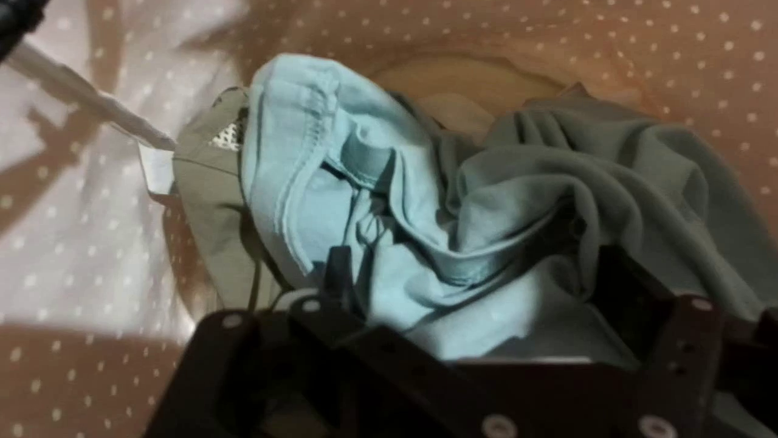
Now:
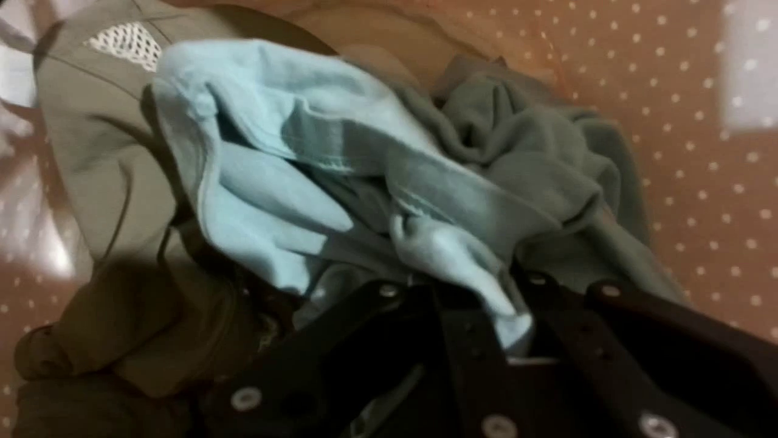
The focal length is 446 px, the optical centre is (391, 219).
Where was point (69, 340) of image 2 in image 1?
hidden
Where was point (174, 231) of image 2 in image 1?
hidden
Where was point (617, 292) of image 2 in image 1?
on the gripper
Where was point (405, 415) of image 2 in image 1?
on the gripper
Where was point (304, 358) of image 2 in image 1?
on the gripper
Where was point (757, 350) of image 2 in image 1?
on the gripper
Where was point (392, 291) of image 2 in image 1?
on the gripper
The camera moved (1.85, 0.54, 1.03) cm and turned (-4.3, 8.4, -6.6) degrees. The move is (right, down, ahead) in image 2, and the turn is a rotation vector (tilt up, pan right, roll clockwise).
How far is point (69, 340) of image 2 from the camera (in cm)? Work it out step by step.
Match in image 1: hidden, so can't triangulate
Estimated depth ≈ 17.8 cm
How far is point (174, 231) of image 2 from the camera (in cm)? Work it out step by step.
Match in image 1: hidden, so can't triangulate
Estimated depth ≈ 18.2 cm
